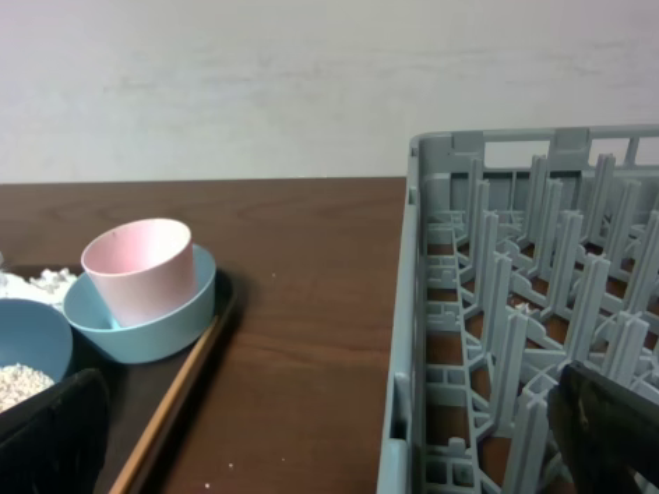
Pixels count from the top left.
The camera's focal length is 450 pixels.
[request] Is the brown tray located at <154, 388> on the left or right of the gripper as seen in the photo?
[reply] left
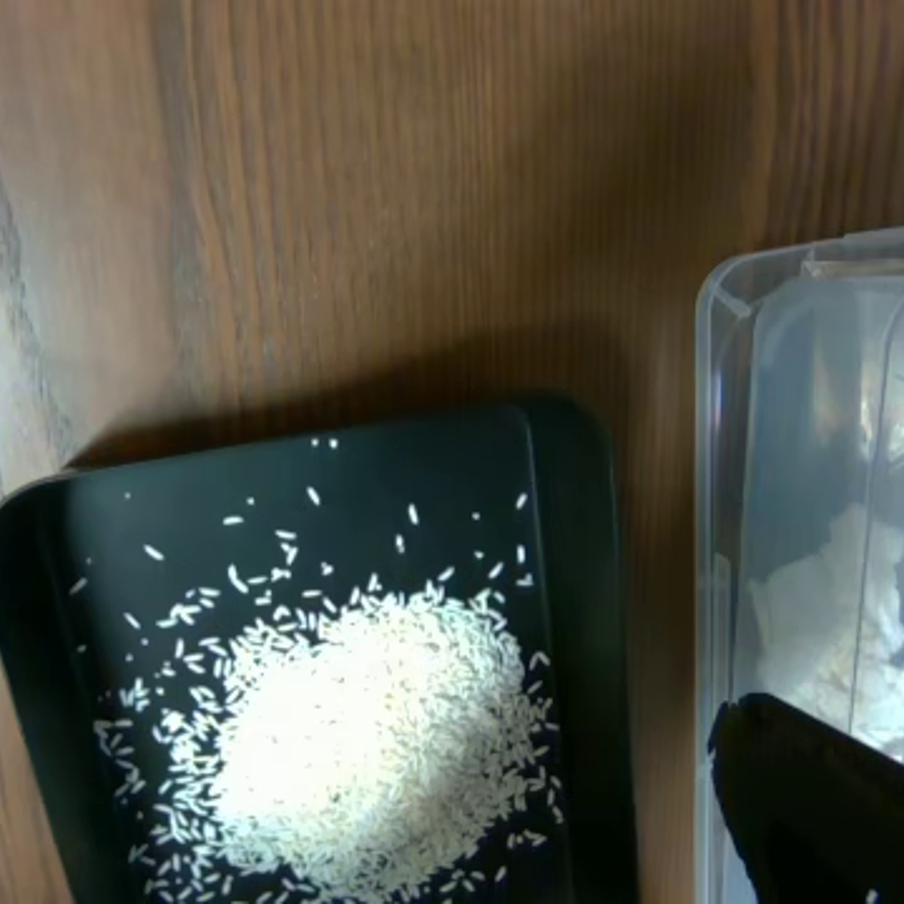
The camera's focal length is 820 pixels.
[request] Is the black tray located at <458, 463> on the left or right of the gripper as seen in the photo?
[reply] right
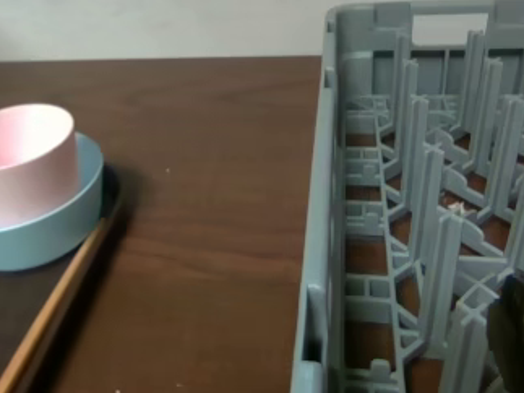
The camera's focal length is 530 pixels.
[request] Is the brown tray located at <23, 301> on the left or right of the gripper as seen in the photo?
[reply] left
